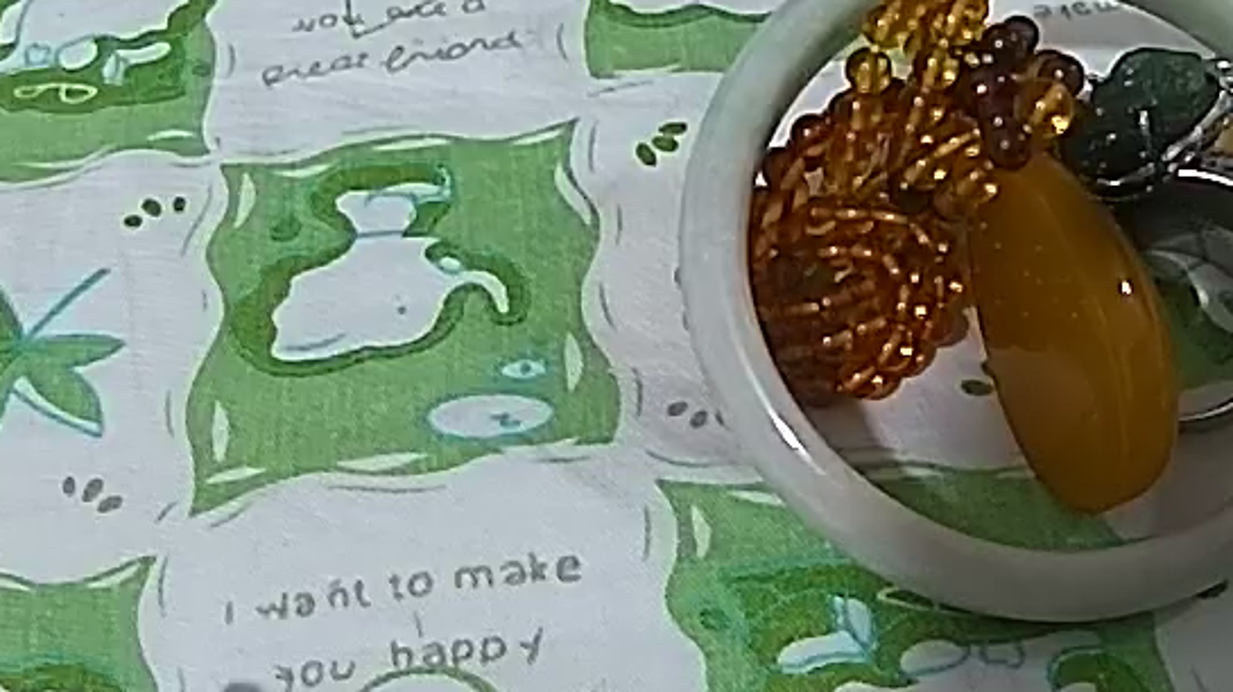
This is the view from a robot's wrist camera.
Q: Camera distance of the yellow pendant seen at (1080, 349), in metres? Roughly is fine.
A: 0.12
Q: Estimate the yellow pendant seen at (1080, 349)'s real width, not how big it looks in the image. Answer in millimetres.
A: 16
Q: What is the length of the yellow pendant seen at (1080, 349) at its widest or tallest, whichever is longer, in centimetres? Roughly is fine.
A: 3
